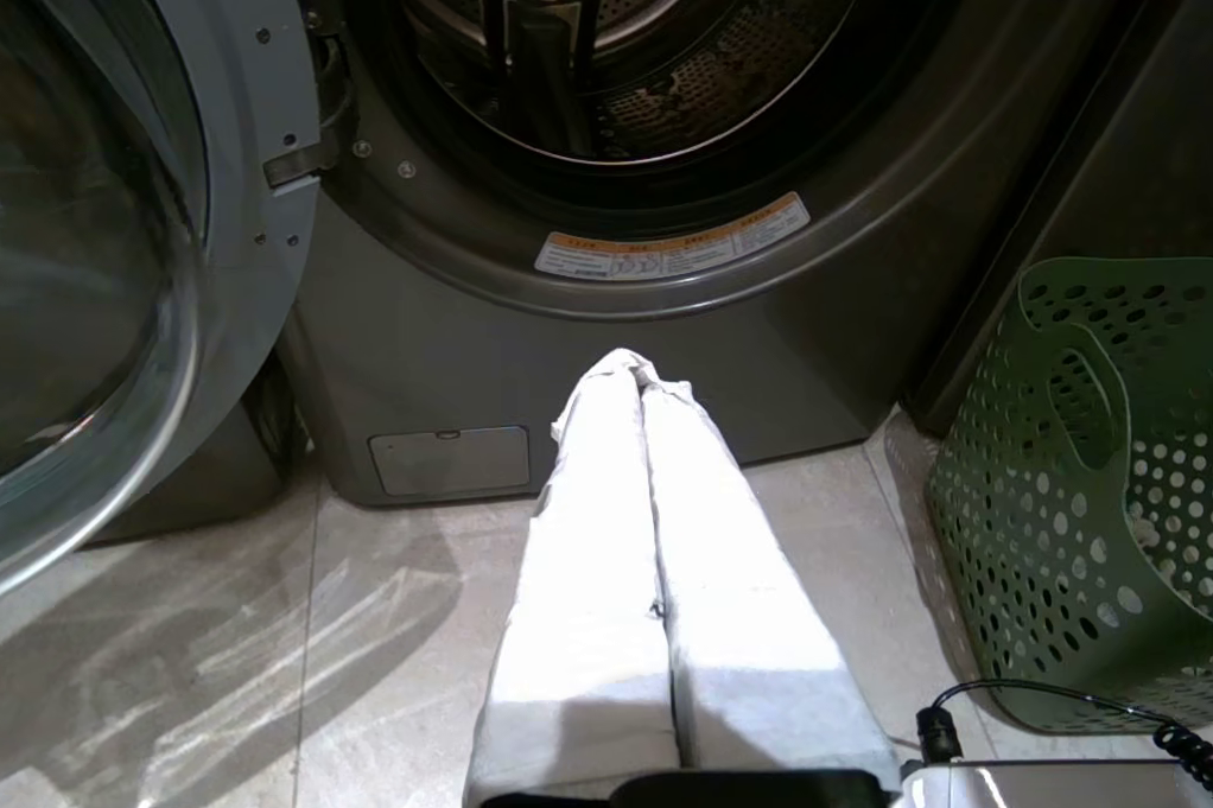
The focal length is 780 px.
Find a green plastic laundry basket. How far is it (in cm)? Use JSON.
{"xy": [1097, 603], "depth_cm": 58.7}
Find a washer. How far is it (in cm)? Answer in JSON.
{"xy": [702, 221], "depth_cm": 66.4}
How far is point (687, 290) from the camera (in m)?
0.688
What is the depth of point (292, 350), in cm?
66.0
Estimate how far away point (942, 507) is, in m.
0.844
